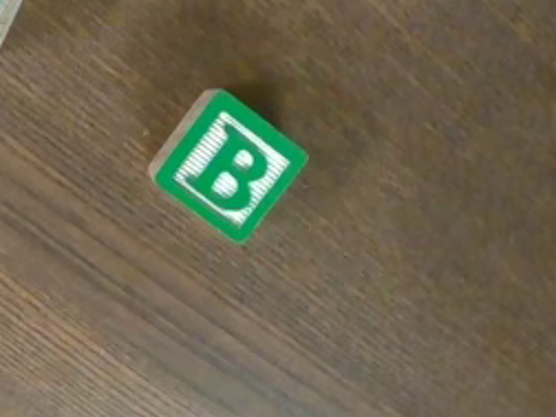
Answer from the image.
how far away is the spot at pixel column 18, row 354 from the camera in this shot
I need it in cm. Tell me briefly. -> Estimated at 21.5 centimeters.
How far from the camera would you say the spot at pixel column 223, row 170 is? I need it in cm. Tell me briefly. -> About 19.0 centimeters.
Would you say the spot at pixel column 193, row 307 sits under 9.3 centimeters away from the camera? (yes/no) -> No.
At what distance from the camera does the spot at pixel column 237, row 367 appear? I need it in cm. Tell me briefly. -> Roughly 23.1 centimeters from the viewpoint.
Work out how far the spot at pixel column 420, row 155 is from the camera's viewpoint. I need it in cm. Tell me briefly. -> Approximately 23.3 centimeters.
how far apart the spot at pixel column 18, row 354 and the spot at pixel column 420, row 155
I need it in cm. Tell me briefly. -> Estimated: 14.0 centimeters.
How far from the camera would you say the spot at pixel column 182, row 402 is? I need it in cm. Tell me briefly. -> It's 22.9 centimeters away.
